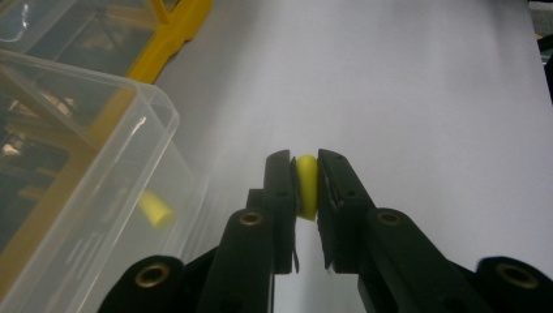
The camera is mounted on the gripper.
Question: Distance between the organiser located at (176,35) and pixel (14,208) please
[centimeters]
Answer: Close to 16.6 cm.

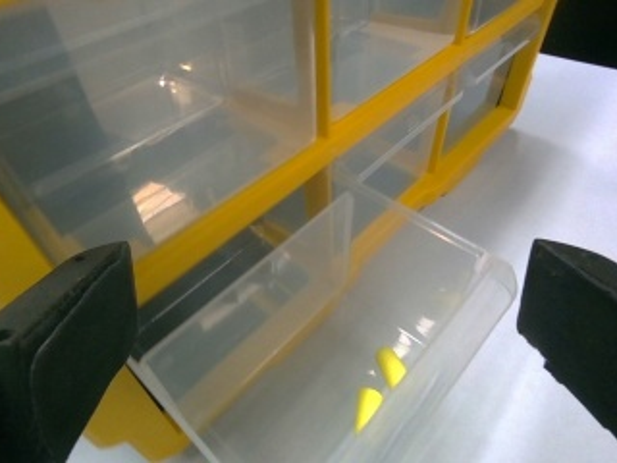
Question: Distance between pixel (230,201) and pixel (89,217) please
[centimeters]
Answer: Close to 5.4 cm.

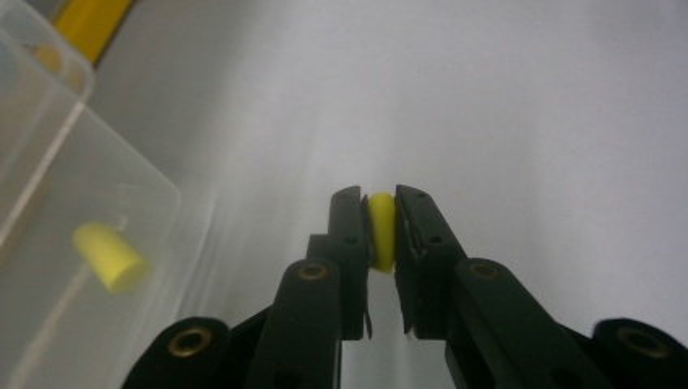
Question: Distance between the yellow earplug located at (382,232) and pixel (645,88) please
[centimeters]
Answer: Close to 17.2 cm.

